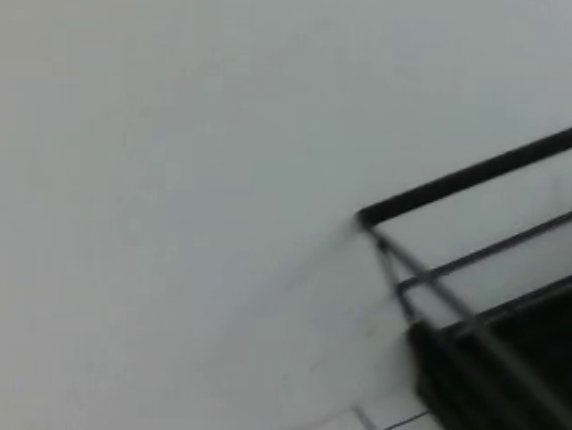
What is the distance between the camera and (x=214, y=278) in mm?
587

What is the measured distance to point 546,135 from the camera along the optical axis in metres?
0.616

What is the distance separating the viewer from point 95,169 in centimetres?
54.4

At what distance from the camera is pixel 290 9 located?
542mm

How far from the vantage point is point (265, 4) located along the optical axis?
1.761ft

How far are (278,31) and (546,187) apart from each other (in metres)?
0.194

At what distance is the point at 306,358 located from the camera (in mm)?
623

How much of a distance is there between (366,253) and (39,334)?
0.598 ft

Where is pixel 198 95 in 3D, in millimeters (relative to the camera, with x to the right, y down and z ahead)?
(-44, -61, 544)

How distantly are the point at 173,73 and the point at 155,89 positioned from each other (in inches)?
0.47

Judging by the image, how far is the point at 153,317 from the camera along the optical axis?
1.917 feet

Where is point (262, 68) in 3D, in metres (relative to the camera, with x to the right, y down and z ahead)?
(-0.012, -0.075, 0.549)

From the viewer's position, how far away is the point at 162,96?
53.9cm

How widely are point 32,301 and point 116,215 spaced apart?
61 millimetres

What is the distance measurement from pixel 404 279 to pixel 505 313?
0.073 metres

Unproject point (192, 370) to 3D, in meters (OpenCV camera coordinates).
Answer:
(-0.052, 0.086, 0.604)

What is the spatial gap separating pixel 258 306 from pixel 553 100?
0.203 m

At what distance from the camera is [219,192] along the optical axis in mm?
569
